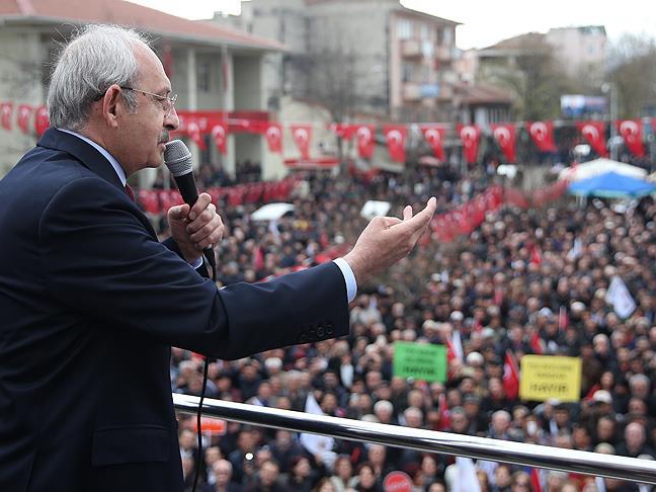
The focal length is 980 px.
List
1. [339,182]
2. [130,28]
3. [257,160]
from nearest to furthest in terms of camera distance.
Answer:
1. [130,28]
2. [339,182]
3. [257,160]

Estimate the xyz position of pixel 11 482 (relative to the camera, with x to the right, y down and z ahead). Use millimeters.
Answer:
(-559, 417, 1734)

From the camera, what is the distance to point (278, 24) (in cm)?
5568

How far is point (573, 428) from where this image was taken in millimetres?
7647

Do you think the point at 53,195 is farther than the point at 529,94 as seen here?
No

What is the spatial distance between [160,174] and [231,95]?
15.5 m

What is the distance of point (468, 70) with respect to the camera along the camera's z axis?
240 ft

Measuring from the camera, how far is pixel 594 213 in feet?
84.6

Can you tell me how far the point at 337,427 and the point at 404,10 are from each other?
57.9 metres

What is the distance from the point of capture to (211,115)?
32.5 meters

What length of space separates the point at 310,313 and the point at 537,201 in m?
27.0

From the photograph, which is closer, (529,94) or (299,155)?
(299,155)

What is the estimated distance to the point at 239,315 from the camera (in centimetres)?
166

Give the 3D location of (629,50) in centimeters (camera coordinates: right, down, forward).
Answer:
(1909, -1242, 6237)

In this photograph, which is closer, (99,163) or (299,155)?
(99,163)

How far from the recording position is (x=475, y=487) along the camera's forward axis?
166 inches

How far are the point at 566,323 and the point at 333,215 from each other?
12.5 meters

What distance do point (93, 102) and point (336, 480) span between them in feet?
9.12

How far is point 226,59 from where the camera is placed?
37.6 m

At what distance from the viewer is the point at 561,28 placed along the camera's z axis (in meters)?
73.0

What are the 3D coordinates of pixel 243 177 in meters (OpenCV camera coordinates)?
(-3.18, -2.57, 36.93)

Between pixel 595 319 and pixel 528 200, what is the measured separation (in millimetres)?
15977

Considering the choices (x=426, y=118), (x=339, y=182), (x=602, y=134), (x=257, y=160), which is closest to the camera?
(x=602, y=134)
